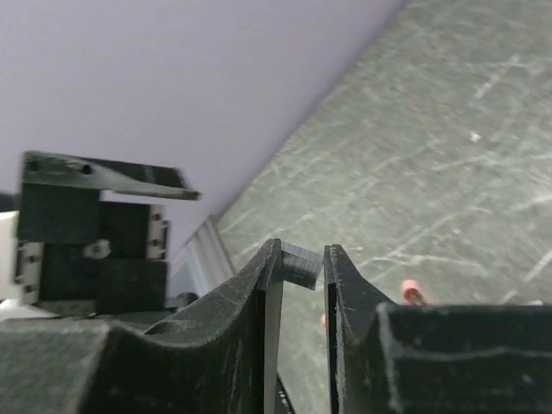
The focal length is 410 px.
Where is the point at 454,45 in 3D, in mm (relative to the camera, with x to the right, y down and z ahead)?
(283, -257, 616)

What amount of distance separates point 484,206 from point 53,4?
0.633 meters

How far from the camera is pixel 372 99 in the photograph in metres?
0.697

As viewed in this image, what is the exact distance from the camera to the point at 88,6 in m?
0.602

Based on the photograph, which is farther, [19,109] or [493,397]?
[19,109]

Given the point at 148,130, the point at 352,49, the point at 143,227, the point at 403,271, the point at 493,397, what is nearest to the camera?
the point at 493,397

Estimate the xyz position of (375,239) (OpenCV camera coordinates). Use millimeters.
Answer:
(143, 46, 578)

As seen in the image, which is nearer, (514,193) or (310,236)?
(514,193)

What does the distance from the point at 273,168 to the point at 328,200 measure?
179 millimetres

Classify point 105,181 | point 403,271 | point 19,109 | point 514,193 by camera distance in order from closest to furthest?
1. point 105,181
2. point 514,193
3. point 403,271
4. point 19,109

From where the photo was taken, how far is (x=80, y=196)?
0.274m

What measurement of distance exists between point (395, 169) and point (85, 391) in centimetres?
60.6

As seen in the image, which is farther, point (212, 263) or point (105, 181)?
point (212, 263)

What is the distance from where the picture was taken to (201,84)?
2.361 ft

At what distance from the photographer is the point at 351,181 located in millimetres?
654

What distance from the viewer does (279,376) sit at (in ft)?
1.972

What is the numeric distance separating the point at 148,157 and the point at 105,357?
763 millimetres

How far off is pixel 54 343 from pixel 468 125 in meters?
0.595

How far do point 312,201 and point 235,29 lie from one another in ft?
1.030

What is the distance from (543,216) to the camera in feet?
1.410

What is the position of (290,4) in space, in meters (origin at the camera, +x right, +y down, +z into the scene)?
(0.025, -0.346, 0.694)

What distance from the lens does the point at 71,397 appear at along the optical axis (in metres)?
0.032

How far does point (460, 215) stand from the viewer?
50.0 centimetres
